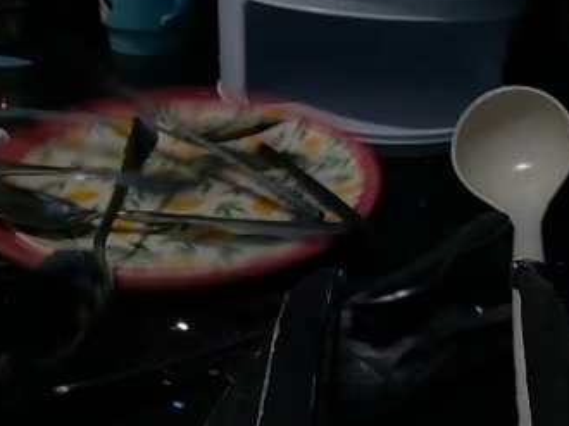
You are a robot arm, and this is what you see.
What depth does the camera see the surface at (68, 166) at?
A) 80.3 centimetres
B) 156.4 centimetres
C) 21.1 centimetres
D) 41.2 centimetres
D
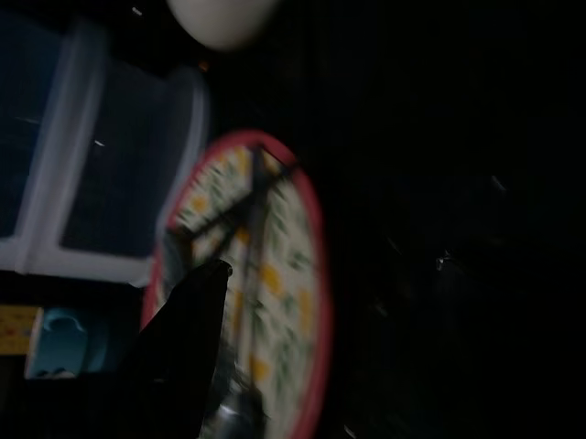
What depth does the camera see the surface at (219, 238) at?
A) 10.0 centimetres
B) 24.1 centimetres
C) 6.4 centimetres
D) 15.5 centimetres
B
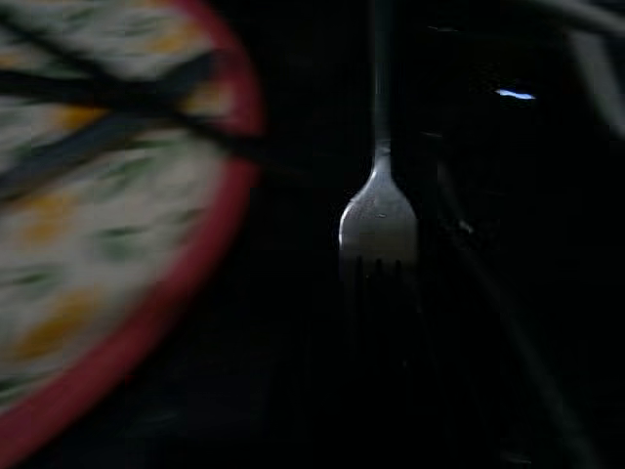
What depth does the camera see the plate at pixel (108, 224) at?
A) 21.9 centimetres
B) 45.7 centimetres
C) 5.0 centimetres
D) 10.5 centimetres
D
